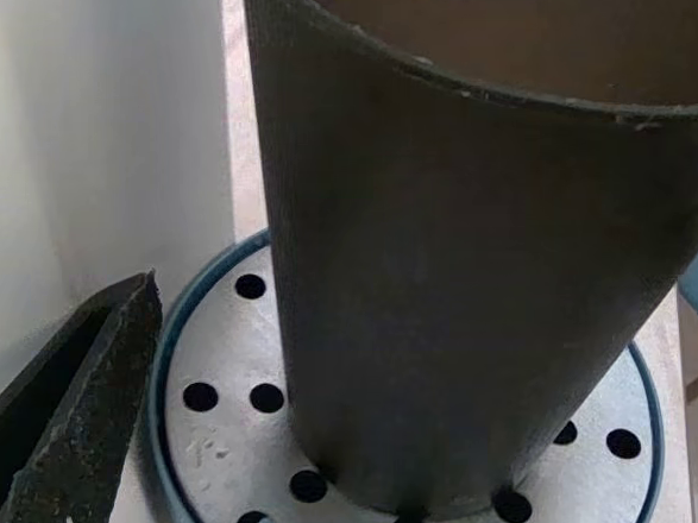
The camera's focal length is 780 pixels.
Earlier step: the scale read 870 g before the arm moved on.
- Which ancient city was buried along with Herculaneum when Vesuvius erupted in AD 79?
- Pompeii
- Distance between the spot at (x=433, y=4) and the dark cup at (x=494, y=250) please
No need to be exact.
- approx. 56 millimeters
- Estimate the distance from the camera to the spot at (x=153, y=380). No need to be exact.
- approx. 177 millimeters
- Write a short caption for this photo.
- A dark cup stands on a round, silvery surface dotted with holes.
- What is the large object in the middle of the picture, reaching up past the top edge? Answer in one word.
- Cup
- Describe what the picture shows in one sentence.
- A close view from above shows a tall dark cup on a round grey disc with black holes and a blue rim, with a dark gripper finger at the lower left.
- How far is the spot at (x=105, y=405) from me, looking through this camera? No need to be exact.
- approx. 103 millimeters
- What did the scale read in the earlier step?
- 870 g
